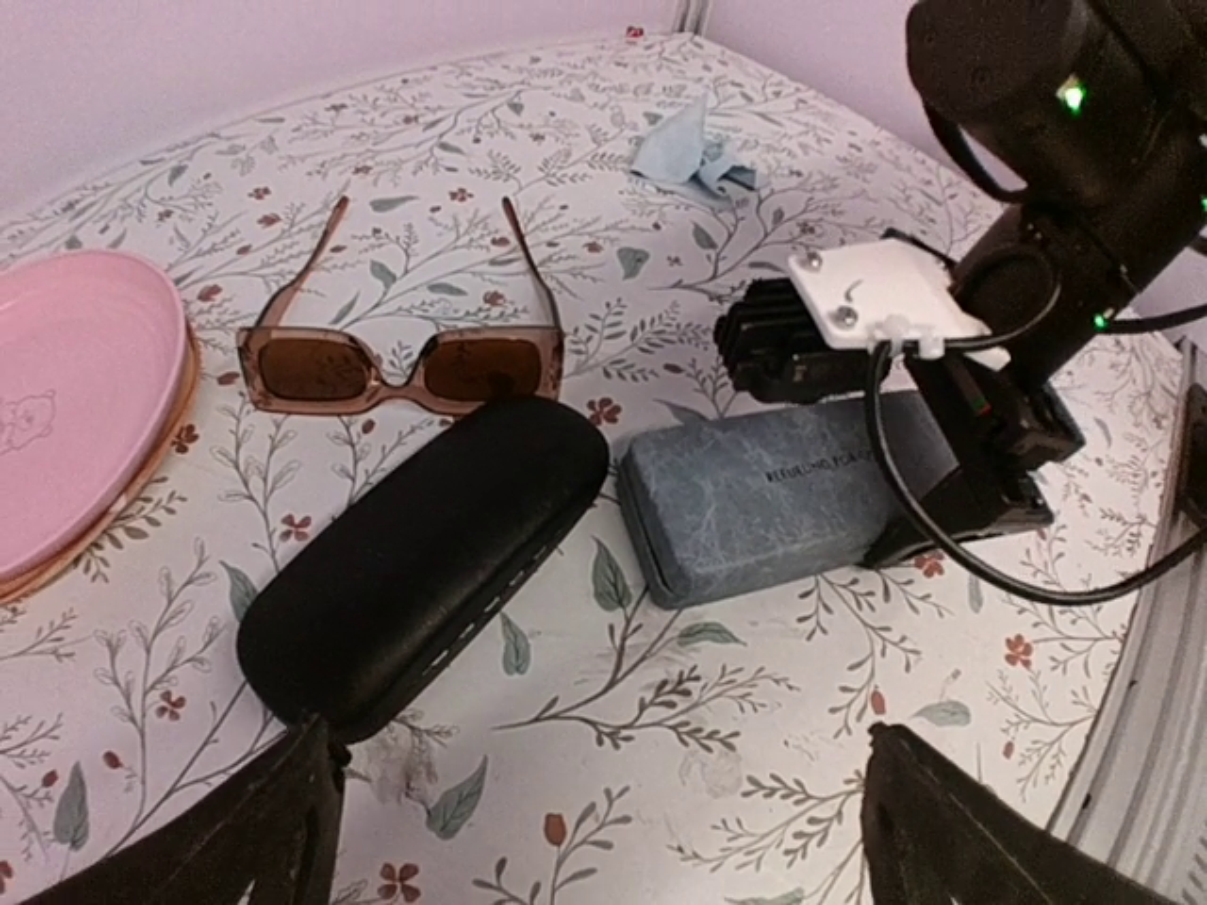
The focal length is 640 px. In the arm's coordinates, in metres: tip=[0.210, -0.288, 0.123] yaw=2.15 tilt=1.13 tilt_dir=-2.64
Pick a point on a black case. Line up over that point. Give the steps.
Black case: pixel (374, 608)
Where the gripper would land: (543, 825)
Gap right in the image ≈ -0.059 m
Gap up in the image ≈ 0.060 m
Image right, in the arm's axes = (cos(yaw), sin(yaw)) = (cos(2.15), sin(2.15)) = (-0.547, 0.837)
Image up, in the arm's axes = (-sin(yaw), cos(yaw)) = (-0.837, -0.547)
Move = gap right * image right + gap up * image up = -0.059 * (-0.547, 0.837) + 0.060 * (-0.837, -0.547) = (-0.018, -0.082) m
New position = tip + move = (0.210, -0.288) + (-0.018, -0.082) = (0.192, -0.370) m
Distance to move = sqrt((-0.018)^2 + (-0.082)^2) = 0.084 m
Lined up to begin with (within 0.02 m)? 0.084 >= 0.02, so no
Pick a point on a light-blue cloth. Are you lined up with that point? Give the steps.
Light-blue cloth: pixel (676, 155)
Where the gripper would land: (543, 825)
Gap right in the image ≈ 0.074 m
Gap up in the image ≈ 0.420 m
Image right, in the arm's axes = (cos(yaw), sin(yaw)) = (cos(2.15), sin(2.15)) = (-0.547, 0.837)
Image up, in the arm's axes = (-sin(yaw), cos(yaw)) = (-0.837, -0.547)
Move = gap right * image right + gap up * image up = 0.074 * (-0.547, 0.837) + 0.420 * (-0.837, -0.547) = (-0.392, -0.168) m
New position = tip + move = (0.210, -0.288) + (-0.392, -0.168) = (-0.182, -0.456) m
Distance to move = sqrt((-0.392)^2 + (-0.168)^2) = 0.426 m
Lined up (within 0.02 m)? 0.426 >= 0.02, so no
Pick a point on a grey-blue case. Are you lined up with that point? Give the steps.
Grey-blue case: pixel (760, 500)
Where the gripper would land: (543, 825)
Gap right in the image ≈ 0.074 m
Gap up in the image ≈ 0.111 m
Image right, in the arm's axes = (cos(yaw), sin(yaw)) = (cos(2.15), sin(2.15)) = (-0.547, 0.837)
Image up, in the arm's axes = (-sin(yaw), cos(yaw)) = (-0.837, -0.547)
Move = gap right * image right + gap up * image up = 0.074 * (-0.547, 0.837) + 0.111 * (-0.837, -0.547) = (-0.133, 0.001) m
New position = tip + move = (0.210, -0.288) + (-0.133, 0.001) = (0.077, -0.287) m
Distance to move = sqrt((-0.133)^2 + 0.001^2) = 0.133 m
Lined up (within 0.02 m)? 0.133 >= 0.02, so no
